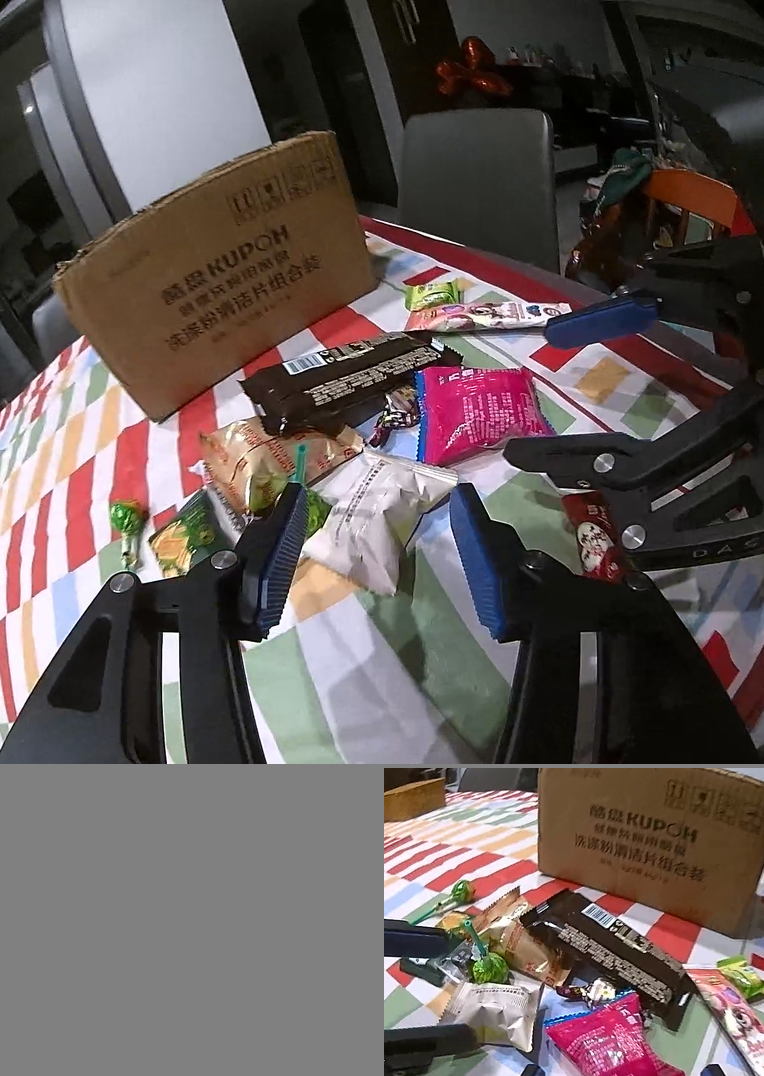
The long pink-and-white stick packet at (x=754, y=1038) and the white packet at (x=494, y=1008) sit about 158 millimetres from each other.
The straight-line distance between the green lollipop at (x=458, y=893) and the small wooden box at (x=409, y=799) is 635 millimetres.
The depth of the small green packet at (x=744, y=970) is 201 millimetres.
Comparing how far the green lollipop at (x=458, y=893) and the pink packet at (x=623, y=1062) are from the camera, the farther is the green lollipop.
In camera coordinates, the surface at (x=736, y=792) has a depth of 191 millimetres.
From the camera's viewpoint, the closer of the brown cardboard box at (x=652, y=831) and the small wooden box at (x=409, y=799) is the brown cardboard box.
